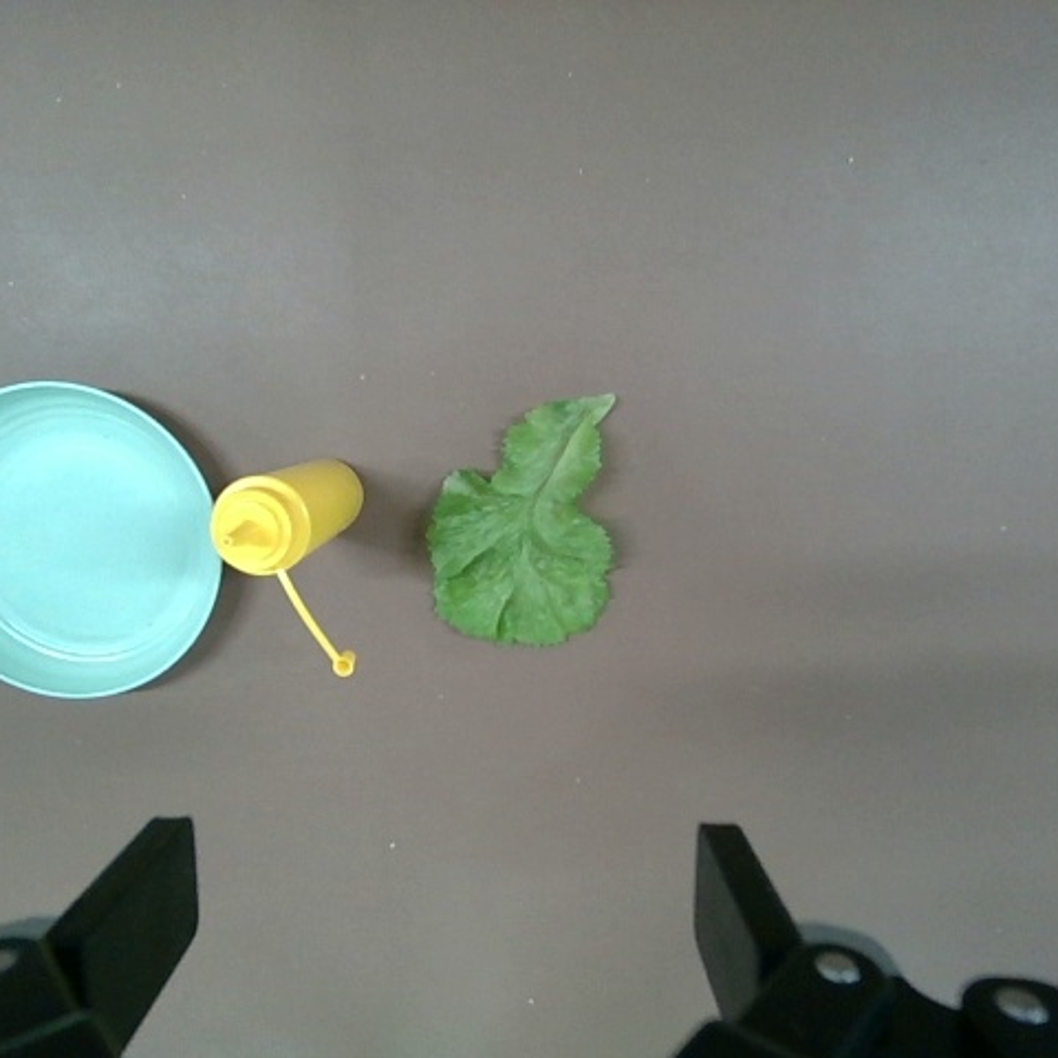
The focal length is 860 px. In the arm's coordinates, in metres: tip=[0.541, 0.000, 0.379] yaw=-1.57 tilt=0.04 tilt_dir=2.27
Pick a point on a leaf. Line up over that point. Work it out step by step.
Leaf: at (525, 532)
Spot straight below the gripper: (504, 544)
Gap right in the image: about 0.013 m
Gap up in the image: about 0.008 m
Image right, in the arm's axes = (cos(yaw), sin(yaw)) = (cos(-1.57), sin(-1.57)) = (0.001, -1.000)
Image up, in the arm's axes = (-sin(yaw), cos(yaw)) = (1.000, 0.001)
Move = gap right * image right + gap up * image up = 0.013 * (0.001, -1.000) + 0.008 * (1.000, 0.001) = (0.008, -0.013) m
Goal = tip + move = (0.541, 0.000) + (0.008, -0.013) = (0.549, -0.013) m
Distance to move = sqrt(0.008^2 + (-0.013)^2) = 0.015 m
Lined up already (within 0.02 m)? 0.015 < 0.02, so yes
